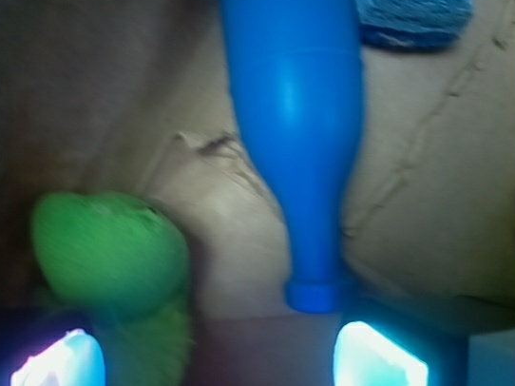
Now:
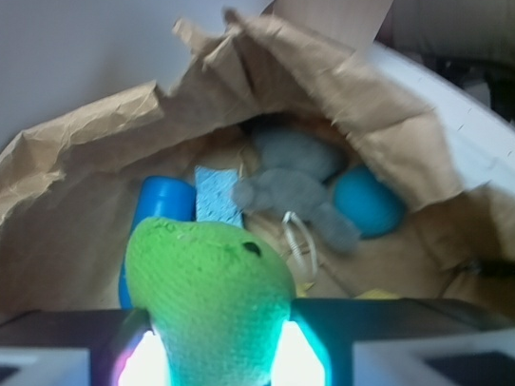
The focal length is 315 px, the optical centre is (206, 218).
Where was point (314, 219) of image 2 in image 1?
out of view
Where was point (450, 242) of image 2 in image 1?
out of view
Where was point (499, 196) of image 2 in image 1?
out of view
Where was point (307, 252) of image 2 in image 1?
out of view
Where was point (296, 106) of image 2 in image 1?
out of view
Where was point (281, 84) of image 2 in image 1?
out of view
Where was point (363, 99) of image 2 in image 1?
out of view
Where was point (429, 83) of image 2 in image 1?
out of view
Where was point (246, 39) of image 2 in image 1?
out of view
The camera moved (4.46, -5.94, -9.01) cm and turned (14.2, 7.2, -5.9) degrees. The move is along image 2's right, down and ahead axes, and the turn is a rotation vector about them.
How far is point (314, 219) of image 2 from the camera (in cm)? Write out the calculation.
Same point in image 1: out of view, so can't triangulate
Estimated depth ≈ 15.7 cm
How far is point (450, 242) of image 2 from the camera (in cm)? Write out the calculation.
Same point in image 1: out of view, so can't triangulate
Estimated depth ≈ 16.2 cm
